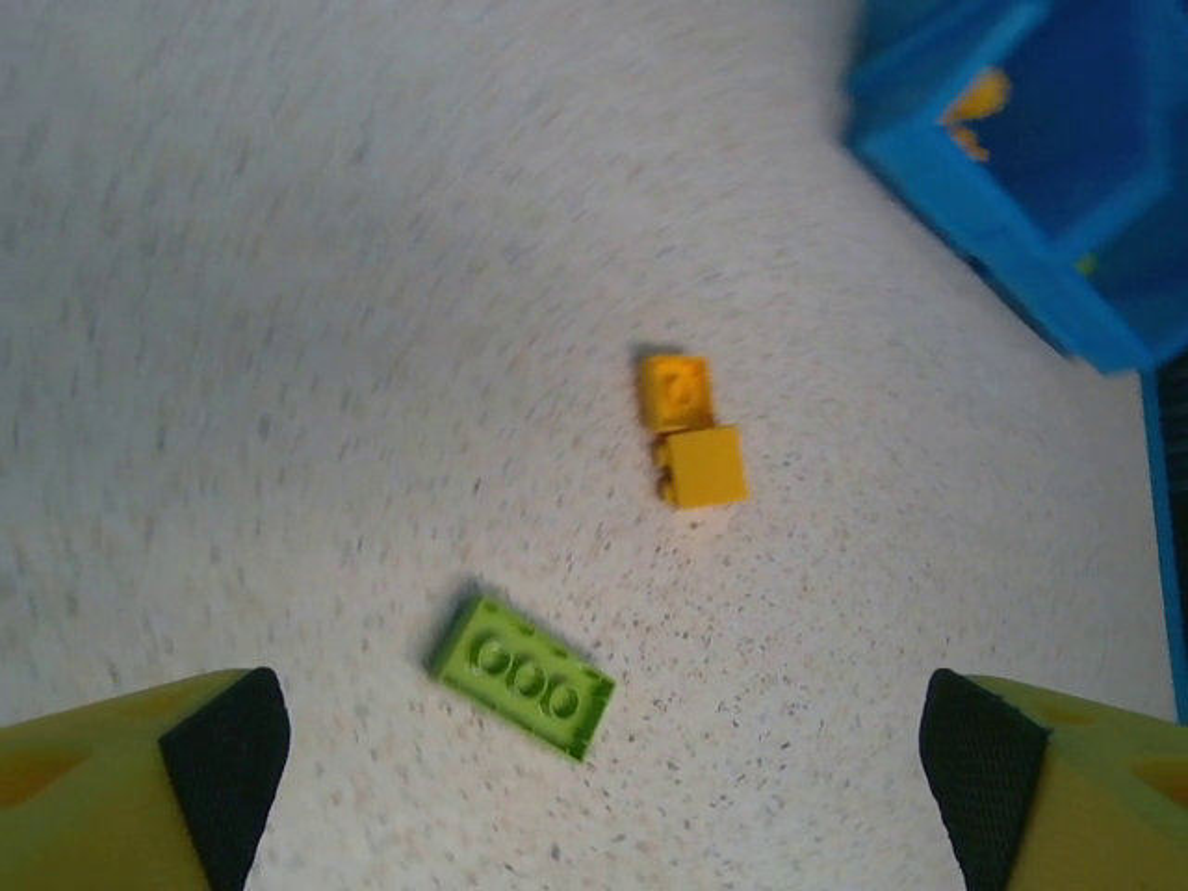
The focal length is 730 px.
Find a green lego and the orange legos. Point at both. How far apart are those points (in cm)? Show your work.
Green lego: pixel (522, 674), depth ≈ 24.8 cm
Orange legos: pixel (691, 437), depth ≈ 29.7 cm
Difference in the image plane ≈ 10.4 cm
Depth difference = 29.7 - 24.8 = 4.9 cm
Straight-line distance = √(difference in the image plane² + depth difference²) = √(10.4² + 4.9²) = 11.5 cm
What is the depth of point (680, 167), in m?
0.346
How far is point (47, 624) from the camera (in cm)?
18.3
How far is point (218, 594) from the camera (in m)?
0.206
